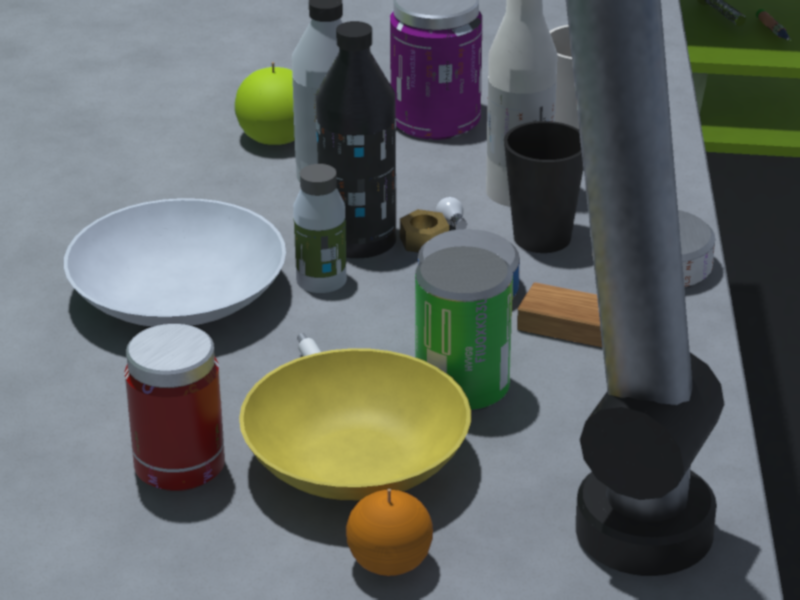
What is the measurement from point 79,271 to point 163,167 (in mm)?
226

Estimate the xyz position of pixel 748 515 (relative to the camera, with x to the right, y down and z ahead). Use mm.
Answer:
(251, 155, 1465)

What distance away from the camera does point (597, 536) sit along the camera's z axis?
1408 millimetres

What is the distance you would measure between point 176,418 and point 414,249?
0.38 meters

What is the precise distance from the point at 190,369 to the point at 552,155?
0.47 metres

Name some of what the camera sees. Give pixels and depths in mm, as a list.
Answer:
- jar [436, 66]: 1883 mm

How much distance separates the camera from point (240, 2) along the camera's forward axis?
2.19 m

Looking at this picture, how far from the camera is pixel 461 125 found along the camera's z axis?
1.93 m

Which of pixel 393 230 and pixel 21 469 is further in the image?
pixel 393 230

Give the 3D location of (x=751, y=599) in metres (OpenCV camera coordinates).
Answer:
(0.240, 0.205, 1.391)

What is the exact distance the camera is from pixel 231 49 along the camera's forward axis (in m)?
2.10

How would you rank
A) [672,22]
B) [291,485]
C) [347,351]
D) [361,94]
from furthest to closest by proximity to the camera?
[672,22]
[361,94]
[347,351]
[291,485]

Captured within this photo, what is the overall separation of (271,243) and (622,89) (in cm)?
54.4

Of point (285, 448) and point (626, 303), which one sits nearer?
point (626, 303)

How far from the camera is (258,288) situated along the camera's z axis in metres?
1.65

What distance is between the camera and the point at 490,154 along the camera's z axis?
5.959 ft

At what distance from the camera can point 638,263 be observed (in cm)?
130.1

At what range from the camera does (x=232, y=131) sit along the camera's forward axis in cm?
194.9
